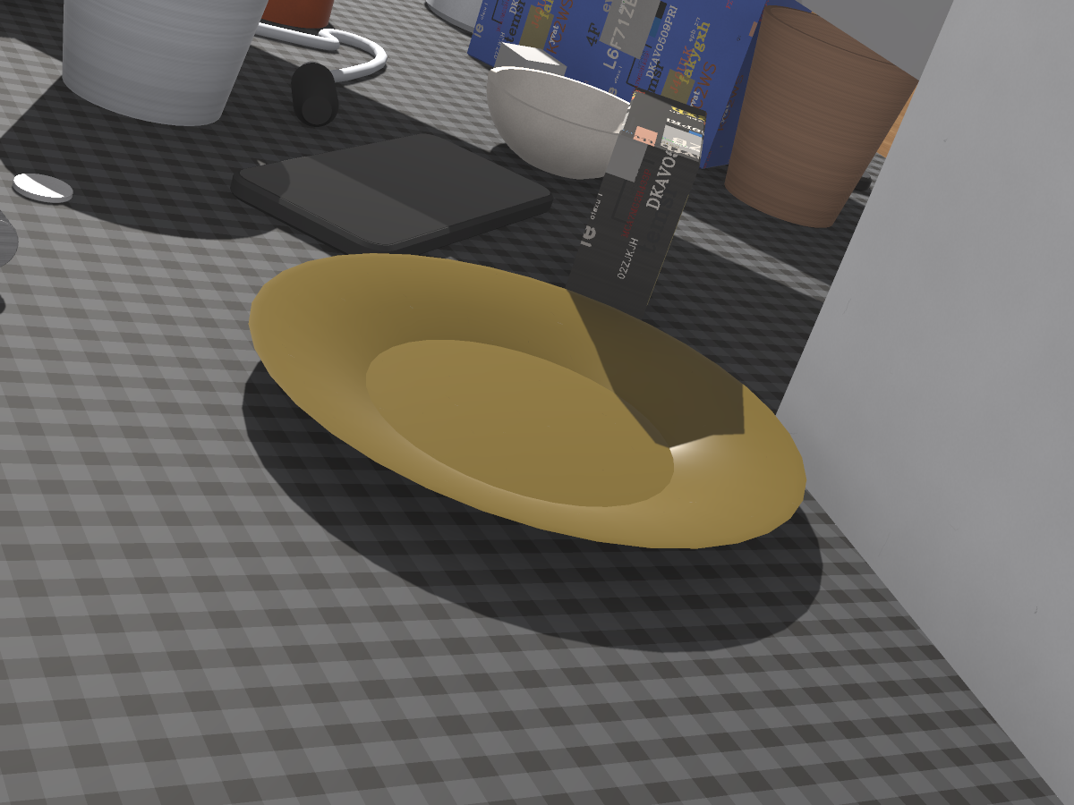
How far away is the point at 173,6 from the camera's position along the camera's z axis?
56.6 cm

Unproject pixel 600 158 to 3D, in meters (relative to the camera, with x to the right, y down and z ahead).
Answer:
(0.028, -0.107, 0.679)

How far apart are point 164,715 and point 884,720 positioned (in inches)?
6.95

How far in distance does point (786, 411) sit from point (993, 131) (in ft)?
0.383

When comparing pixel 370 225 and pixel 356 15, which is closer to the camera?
pixel 370 225

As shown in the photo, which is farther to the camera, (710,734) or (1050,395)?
(1050,395)

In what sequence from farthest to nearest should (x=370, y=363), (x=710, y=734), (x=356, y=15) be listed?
(x=356, y=15)
(x=370, y=363)
(x=710, y=734)

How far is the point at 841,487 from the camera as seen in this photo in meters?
0.466

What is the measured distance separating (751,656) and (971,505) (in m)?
0.078

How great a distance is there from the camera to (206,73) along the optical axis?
0.590 meters

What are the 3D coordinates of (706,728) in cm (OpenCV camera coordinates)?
(3.8, 7.4, 35.0)

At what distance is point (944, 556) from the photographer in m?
0.419

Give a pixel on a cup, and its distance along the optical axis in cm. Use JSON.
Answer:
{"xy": [811, 117], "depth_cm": 72.4}

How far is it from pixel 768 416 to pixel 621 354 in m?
0.054

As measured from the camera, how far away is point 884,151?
3.743 meters

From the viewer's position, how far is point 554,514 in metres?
0.389

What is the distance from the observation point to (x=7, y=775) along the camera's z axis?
270mm

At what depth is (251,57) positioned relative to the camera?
0.713m
